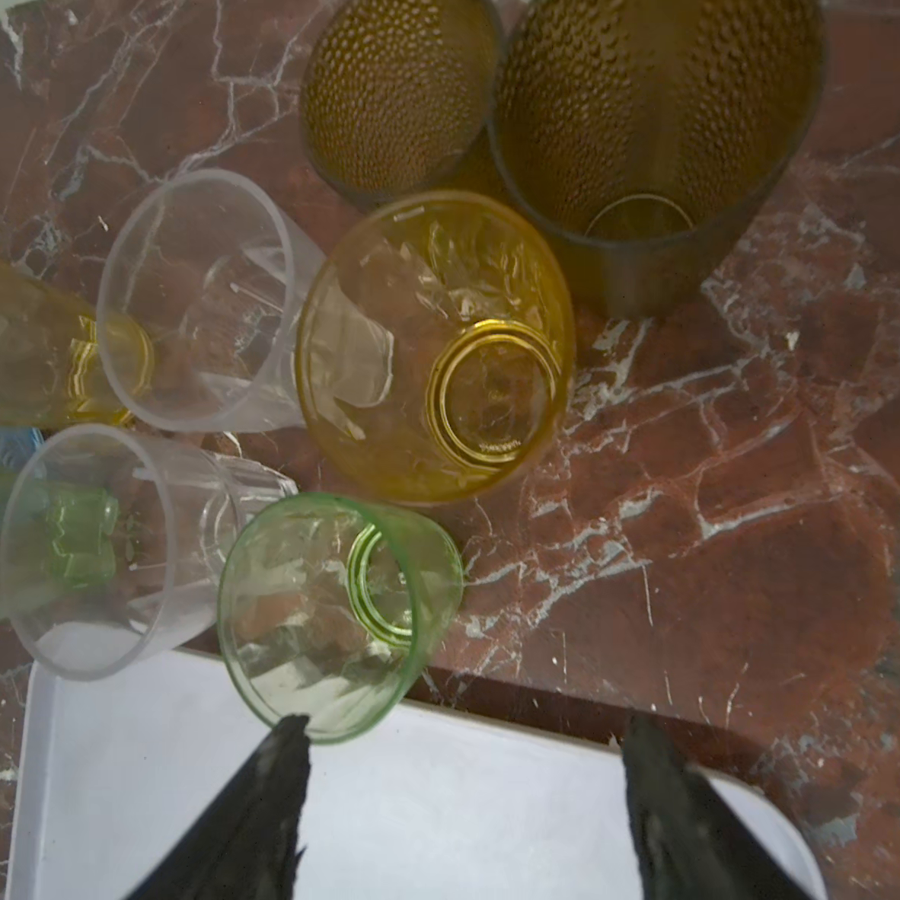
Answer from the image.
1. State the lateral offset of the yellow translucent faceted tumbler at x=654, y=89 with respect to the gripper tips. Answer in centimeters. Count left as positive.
-6
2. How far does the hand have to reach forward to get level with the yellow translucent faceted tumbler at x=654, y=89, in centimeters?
14
